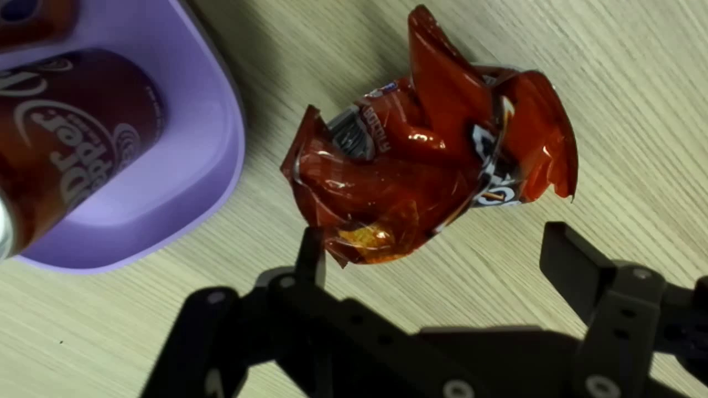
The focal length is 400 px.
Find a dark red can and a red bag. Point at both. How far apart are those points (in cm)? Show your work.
Dark red can: at (72, 132), depth ~ 14.9 cm
Red bag: at (387, 182), depth ~ 17.0 cm
Gap in the image plane ~ 11.9 cm
Depth gap = 17.0 - 14.9 = 2.1 cm
Total distance = sqrt(gap in the image plane**2 + depth gap**2) = sqrt(11.9**2 + 2.1**2) = 12.1 cm
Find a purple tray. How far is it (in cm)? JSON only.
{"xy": [182, 188], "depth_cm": 23.9}
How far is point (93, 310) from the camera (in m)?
0.297
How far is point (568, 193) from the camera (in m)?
0.187
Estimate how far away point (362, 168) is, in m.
0.168
